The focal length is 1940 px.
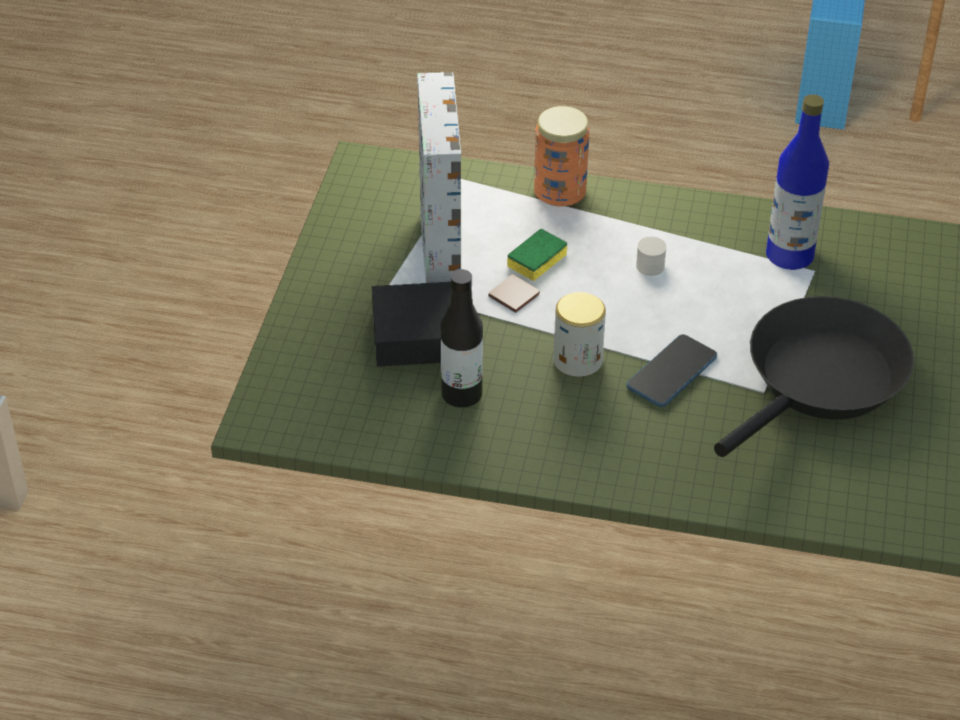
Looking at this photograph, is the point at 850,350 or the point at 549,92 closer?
the point at 850,350

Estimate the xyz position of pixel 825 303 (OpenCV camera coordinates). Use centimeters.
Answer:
(52.3, -8.5, 293.7)

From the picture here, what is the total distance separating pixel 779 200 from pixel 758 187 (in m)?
1.571

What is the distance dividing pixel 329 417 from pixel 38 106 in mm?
2213

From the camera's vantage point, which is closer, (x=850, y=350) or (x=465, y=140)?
(x=850, y=350)

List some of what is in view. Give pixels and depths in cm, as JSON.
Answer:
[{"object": "box", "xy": [409, 322], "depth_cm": 288.3}, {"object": "cylinder", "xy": [651, 256], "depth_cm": 300.7}]

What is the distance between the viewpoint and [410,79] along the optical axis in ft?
15.807

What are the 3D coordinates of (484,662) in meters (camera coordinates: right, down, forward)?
(0.008, 0.553, 3.546)

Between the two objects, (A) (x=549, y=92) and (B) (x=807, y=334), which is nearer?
(B) (x=807, y=334)

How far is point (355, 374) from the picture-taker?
288.0 cm

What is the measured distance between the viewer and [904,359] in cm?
285.9

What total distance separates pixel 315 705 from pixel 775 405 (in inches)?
45.35

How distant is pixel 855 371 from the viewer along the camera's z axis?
2.880 meters

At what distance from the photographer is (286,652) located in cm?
356.0

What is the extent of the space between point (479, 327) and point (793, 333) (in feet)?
1.682

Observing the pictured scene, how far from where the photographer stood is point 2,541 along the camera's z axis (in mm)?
3746

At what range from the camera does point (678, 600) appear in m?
3.650

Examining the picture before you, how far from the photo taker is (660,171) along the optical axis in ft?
14.972
